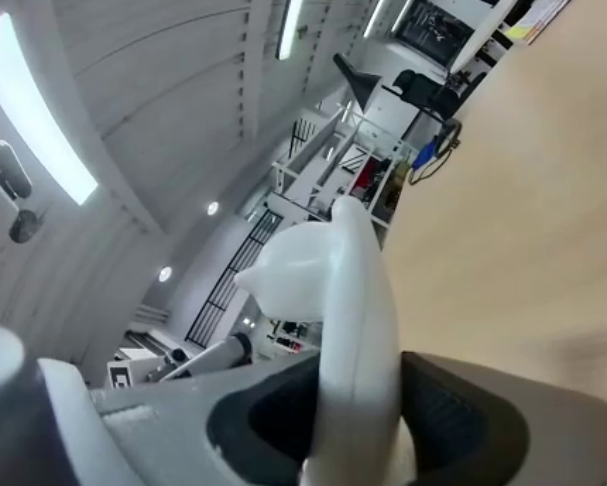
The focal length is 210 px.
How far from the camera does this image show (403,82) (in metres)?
1.542

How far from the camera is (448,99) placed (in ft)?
4.456

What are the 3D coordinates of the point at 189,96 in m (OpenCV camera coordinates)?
(-1.044, -1.224, 1.677)

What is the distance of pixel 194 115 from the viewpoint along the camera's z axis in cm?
186.2

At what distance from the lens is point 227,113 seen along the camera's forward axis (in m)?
2.253

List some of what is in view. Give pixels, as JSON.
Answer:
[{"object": "soap dish", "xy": [352, 303]}]

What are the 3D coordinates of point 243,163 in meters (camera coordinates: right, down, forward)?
(-0.789, -0.999, 2.755)

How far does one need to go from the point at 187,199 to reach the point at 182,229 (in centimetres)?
34.1

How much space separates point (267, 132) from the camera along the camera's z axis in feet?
9.613

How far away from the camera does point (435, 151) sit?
1.859ft

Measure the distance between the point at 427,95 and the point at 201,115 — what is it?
2.087m

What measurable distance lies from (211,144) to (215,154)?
0.177 metres

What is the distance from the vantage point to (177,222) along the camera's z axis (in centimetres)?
236.6

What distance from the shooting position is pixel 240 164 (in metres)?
2.731
